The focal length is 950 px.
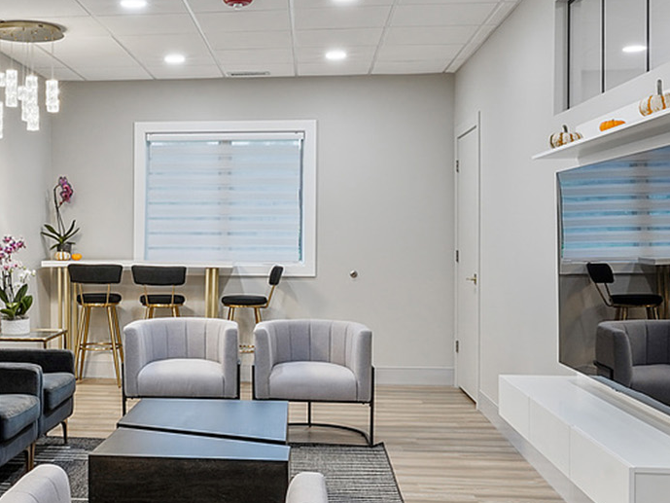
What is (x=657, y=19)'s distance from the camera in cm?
364

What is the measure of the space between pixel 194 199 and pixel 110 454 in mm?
4957

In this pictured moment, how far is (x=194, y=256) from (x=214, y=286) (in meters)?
0.42

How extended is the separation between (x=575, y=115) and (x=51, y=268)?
4.66m

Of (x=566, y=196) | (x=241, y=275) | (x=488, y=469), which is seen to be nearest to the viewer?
(x=566, y=196)

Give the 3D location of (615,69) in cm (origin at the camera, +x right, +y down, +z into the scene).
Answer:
(110, -73, 409)

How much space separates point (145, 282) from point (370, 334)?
89.8 inches

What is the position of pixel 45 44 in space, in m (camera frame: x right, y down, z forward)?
(-1.98, -1.42, 6.26)

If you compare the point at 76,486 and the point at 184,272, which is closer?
the point at 76,486

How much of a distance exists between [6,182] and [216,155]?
1.89 meters

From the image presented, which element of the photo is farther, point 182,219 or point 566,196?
point 182,219

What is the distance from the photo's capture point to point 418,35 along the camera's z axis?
6295 mm

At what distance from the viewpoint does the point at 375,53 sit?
6.86m

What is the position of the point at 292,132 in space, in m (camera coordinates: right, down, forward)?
(-0.37, -0.97, 7.83)

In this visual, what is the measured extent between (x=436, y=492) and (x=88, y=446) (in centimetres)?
196

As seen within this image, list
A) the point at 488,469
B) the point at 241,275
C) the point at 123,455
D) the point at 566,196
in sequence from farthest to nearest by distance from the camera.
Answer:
the point at 241,275 > the point at 488,469 > the point at 566,196 > the point at 123,455

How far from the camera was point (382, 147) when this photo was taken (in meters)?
7.84

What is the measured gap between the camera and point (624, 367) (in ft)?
11.5

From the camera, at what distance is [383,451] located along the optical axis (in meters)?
5.31

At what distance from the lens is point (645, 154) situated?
336 cm

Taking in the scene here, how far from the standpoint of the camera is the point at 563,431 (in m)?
3.45

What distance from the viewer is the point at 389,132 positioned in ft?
25.7

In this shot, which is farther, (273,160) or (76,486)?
(273,160)
